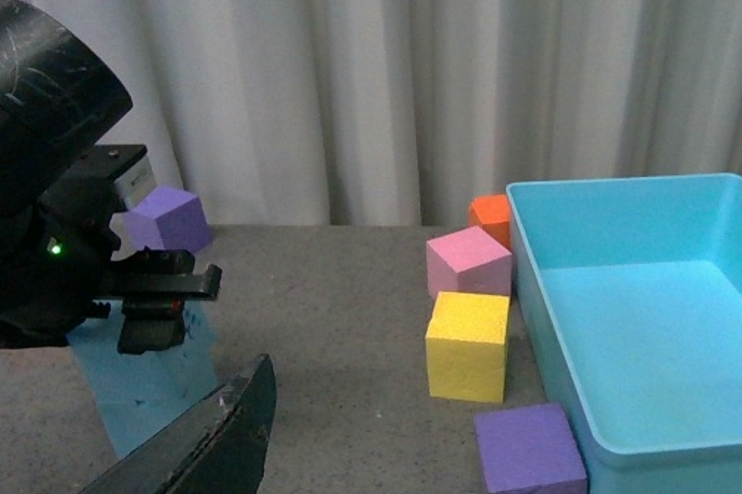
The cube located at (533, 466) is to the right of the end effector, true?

Yes.

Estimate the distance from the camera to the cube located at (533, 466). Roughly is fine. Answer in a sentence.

Looking through the camera, the cube located at (533, 466) is about 13 inches away.

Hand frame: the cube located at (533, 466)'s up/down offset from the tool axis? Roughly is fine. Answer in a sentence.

In end-effector coordinates, the vertical delta from the gripper's pointing axis to the cube located at (533, 466) is 9 inches down.

